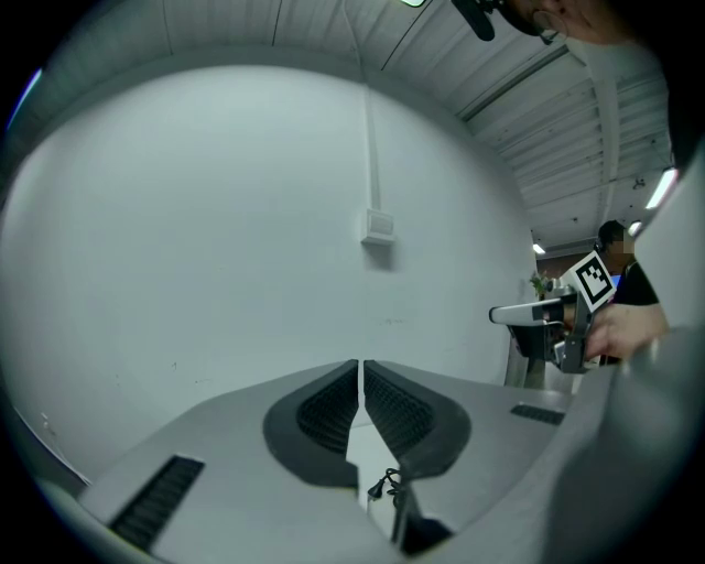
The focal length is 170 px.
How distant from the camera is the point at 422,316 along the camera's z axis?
52.1 cm

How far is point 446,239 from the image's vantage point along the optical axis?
0.603 meters

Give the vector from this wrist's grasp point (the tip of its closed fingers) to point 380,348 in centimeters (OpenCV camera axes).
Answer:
(7.0, 14.2, 34.4)

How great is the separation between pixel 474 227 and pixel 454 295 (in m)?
0.402

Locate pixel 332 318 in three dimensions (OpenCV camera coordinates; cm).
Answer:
(-5.4, 9.7, 41.2)

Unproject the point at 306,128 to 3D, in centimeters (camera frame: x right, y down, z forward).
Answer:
(-15.4, -50.5, 42.5)

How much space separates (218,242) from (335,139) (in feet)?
1.590

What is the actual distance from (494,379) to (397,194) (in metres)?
1.104

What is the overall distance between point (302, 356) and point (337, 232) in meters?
0.330

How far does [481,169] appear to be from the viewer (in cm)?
86.9

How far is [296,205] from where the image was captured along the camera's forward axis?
0.401 metres

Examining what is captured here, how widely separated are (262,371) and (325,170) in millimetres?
570

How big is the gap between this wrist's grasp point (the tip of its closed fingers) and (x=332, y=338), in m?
0.318

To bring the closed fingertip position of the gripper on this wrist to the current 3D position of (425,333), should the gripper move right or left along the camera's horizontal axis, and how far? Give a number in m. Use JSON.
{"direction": "right", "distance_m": 0.235}

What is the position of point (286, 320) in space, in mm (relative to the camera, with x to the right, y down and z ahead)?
(-157, 93, 371)

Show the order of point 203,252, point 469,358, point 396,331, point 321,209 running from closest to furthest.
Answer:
1. point 203,252
2. point 321,209
3. point 396,331
4. point 469,358

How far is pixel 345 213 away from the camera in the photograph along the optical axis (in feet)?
1.476

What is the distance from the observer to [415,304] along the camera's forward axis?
51.4 cm

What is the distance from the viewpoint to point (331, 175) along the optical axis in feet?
1.453

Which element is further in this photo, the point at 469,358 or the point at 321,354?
the point at 469,358

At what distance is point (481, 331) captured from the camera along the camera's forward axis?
660 mm

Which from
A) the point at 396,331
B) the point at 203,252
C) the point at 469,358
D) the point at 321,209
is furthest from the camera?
the point at 469,358

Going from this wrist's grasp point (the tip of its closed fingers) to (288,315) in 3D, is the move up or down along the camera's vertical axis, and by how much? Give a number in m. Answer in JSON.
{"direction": "down", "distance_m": 0.030}

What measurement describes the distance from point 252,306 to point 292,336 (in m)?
0.116

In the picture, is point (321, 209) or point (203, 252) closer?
point (203, 252)

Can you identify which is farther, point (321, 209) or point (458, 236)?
point (458, 236)

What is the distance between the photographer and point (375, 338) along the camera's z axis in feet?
1.477
